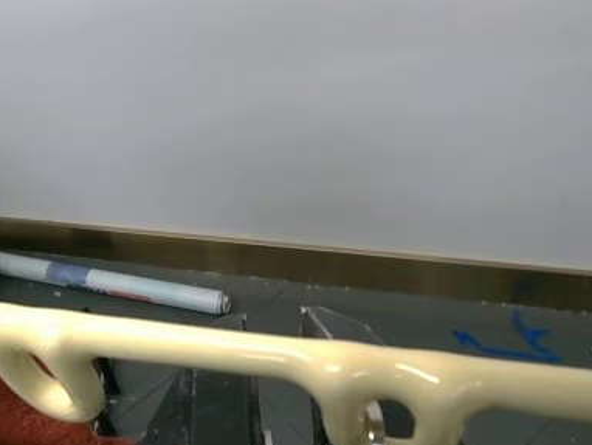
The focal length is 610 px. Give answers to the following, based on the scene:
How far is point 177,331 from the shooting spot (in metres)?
0.065

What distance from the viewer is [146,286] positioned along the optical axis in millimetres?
1081

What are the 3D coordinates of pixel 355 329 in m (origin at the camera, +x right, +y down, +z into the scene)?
(0.008, 0.015, 0.086)

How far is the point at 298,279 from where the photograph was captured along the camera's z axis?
43.54 inches

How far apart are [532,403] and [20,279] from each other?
1239 millimetres

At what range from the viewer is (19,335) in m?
0.063

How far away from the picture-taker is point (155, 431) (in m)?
0.065

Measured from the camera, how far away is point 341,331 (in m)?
0.083

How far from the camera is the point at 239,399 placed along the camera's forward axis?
0.231ft

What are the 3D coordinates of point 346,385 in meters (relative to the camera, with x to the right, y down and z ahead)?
(0.005, 0.017, 0.063)

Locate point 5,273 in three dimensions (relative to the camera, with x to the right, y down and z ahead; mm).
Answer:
(-582, 101, 1153)

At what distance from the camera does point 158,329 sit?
65 mm

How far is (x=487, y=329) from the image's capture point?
1.009 m
